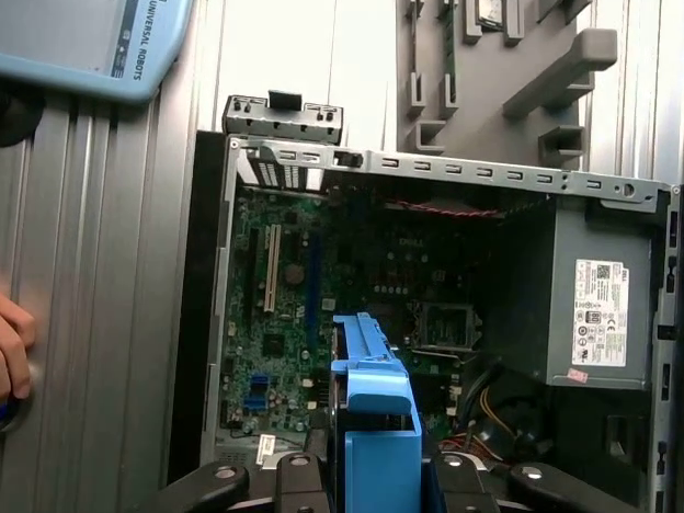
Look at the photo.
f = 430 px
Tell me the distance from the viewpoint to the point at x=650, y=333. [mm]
Around 321 mm
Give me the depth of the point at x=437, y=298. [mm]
Around 448 mm
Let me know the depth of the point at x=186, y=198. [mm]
Around 449 mm
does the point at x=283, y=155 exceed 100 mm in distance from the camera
Yes
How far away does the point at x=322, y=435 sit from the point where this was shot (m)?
Around 0.133 m
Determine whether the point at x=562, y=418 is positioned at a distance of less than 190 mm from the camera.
No
